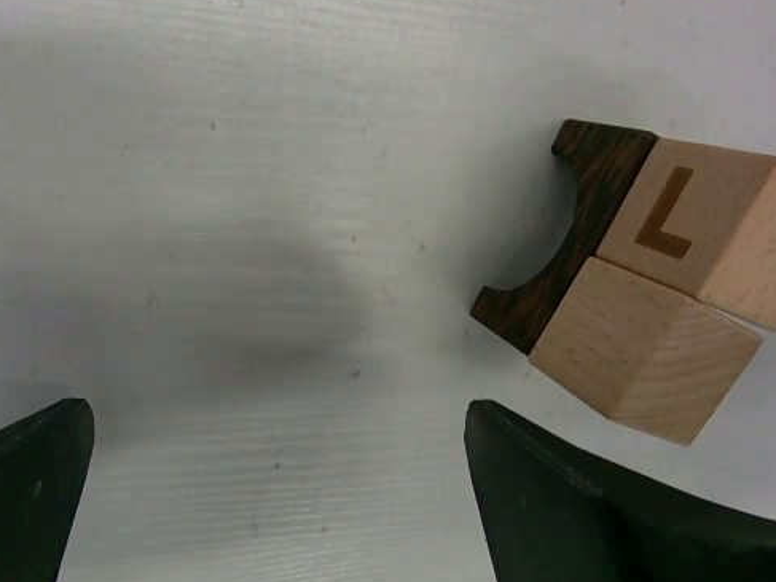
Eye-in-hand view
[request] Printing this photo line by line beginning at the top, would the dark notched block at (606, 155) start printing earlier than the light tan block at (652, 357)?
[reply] yes
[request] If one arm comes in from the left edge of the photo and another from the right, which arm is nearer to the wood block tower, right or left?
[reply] right
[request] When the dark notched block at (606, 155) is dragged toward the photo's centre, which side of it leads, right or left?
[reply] left
